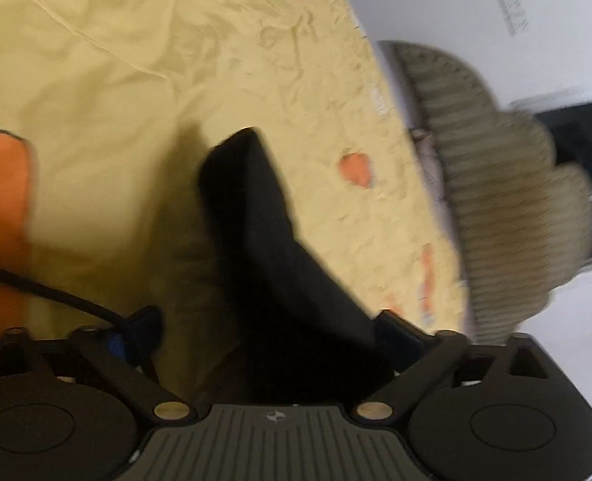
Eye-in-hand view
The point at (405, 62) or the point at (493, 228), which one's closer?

the point at (405, 62)

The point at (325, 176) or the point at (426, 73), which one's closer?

the point at (325, 176)

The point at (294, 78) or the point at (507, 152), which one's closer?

the point at (294, 78)

